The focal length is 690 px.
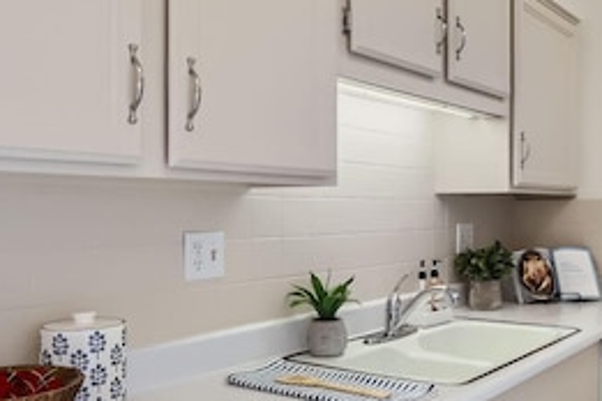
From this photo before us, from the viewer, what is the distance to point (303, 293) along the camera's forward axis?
1.81 metres

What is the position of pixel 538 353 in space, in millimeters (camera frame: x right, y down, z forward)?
(593, 384, 1625)

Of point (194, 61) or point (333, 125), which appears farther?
point (333, 125)

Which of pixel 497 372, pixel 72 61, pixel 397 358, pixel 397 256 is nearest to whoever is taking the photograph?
pixel 72 61

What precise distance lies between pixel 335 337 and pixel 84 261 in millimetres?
621

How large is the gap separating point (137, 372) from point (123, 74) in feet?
2.04

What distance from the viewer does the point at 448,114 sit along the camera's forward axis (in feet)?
7.61

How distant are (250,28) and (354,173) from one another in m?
0.77

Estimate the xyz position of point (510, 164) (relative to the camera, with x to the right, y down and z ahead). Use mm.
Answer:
(703, -121, 2214)

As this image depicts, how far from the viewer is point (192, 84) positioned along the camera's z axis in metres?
1.28

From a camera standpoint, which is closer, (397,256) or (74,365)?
(74,365)

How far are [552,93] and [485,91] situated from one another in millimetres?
542

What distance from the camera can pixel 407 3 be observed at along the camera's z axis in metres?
1.76

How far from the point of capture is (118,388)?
1.31 metres

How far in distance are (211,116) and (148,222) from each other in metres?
0.36

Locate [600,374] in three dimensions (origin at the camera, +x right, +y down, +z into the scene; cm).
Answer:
(93, 54, 198)

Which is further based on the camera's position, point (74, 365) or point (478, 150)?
point (478, 150)

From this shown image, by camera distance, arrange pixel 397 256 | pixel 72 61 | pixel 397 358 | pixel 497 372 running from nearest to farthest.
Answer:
1. pixel 72 61
2. pixel 497 372
3. pixel 397 358
4. pixel 397 256

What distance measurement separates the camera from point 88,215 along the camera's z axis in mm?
1469

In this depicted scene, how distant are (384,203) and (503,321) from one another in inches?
21.6

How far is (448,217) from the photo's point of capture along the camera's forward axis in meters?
2.46

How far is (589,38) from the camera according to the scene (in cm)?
269

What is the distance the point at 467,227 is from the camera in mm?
2546
